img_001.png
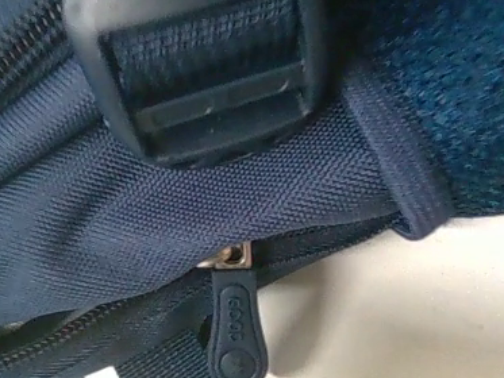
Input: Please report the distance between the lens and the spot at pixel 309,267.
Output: 13.8 centimeters
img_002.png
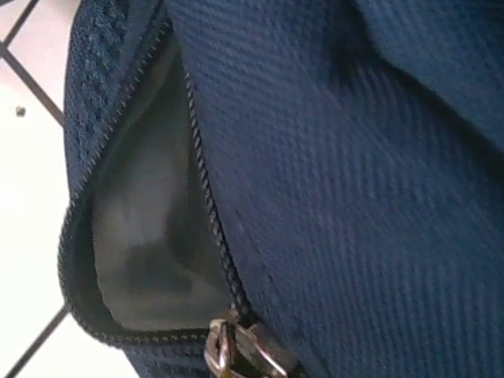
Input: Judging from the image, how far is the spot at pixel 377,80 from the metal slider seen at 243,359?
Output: 4.0 centimeters
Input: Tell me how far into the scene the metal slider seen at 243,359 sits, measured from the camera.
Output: 7.2 centimeters
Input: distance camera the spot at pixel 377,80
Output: 6.1 centimeters
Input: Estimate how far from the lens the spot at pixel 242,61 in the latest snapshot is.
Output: 6.5 centimeters
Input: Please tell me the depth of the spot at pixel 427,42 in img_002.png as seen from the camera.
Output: 6.1 centimeters
